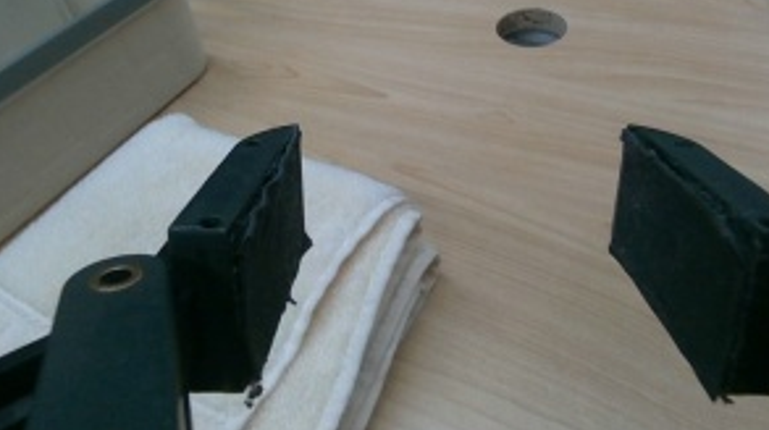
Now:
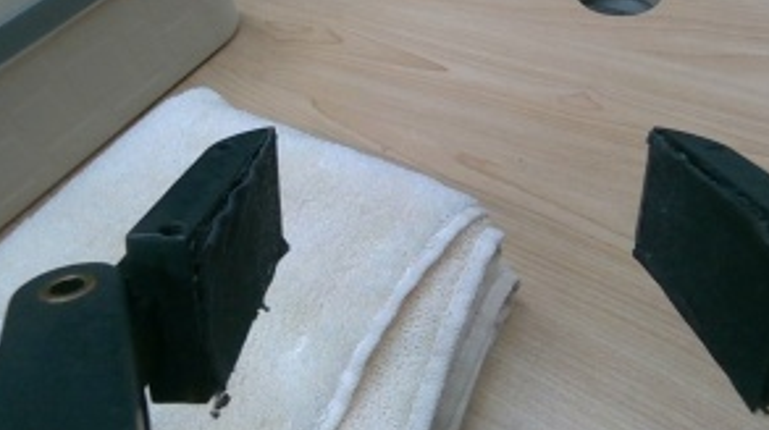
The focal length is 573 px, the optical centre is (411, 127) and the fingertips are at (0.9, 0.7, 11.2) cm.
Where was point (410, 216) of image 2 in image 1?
[348, 203]
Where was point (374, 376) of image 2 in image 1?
[319, 323]
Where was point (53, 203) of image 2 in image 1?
[57, 209]
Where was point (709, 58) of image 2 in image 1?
[602, 79]
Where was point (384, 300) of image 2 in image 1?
[327, 265]
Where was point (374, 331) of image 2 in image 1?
[318, 288]
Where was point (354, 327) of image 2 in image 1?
[304, 287]
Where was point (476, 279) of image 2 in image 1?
[398, 248]
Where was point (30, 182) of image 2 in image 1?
[27, 204]
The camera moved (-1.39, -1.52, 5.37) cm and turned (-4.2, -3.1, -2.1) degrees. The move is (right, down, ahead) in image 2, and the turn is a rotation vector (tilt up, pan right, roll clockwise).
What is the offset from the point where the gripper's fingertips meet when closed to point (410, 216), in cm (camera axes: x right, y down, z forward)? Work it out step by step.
In image 1: (348, 203)
Lens distortion: small
Without the rotation = (348, 203) rotated by (4.2, 3.1, 2.1) degrees = (378, 159)
Disparity in y = 159 - 216 = -57 px
Pixels from centre = 159 - 127 = 32 px
Depth = (focal length × move down - pixels from centre × move ahead) / disparity = (573 × (-1.52) - 32 × 5.37) / (-57) = (-870.96 - 171.84) / (-57) = -1042.8 / (-57) = 18.3 cm
Right of the camera = (x - centre x) × depth / focal length = (410 - 411) × 18.3 / 573 = 0.0 cm
Down from the camera = (y - centre y) × depth / focal length = (216 - 127) × 18.3 / 573 = 2.8 cm
Offset = (right, down, depth) - fingertips = (0.0, 2.8, 18.3) - (0.9, 0.7, 11.2) = (-0.9, 2.1, 7.1) cm
Between the fingers? no
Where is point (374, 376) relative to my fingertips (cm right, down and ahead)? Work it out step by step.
In image 1: (319, 323)
Lens distortion: small
Without the rotation = (319, 323) rotated by (4.2, 3.1, 2.1) degrees = (346, 273)
Disparity in y = 273 - 376 = -103 px
Pixels from centre = 273 - 127 = 146 px
Depth = (focal length × move down - pixels from centre × move ahead) / disparity = (573 × (-1.52) - 146 × 5.37) / (-103) = (-870.96 - 784.02) / (-103) = -1654.98 / (-103) = 16.1 cm
Right of the camera = (x - centre x) × depth / focal length = (374 - 411) × 16.1 / 573 = -1.0 cm
Down from the camera = (y - centre y) × depth / focal length = (376 - 127) × 16.1 / 573 = 7.0 cm
Offset = (right, down, depth) - fingertips = (-1.0, 7.0, 16.1) - (0.9, 0.7, 11.2) = (-1.9, 6.3, 4.9) cm
Between the fingers? no
